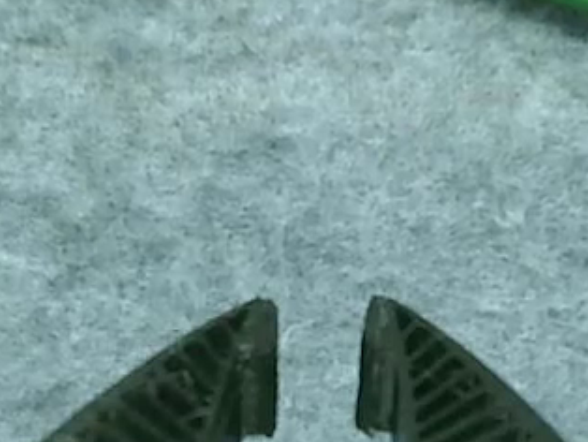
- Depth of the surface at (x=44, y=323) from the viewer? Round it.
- Estimated at 17 cm.
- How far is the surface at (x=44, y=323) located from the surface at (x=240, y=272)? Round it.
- Somewhere around 4 cm.
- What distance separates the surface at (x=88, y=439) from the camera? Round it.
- Somewhere near 10 cm.
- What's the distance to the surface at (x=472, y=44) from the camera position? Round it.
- 17 cm, roughly.
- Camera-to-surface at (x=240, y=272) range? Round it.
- I'd say 17 cm.
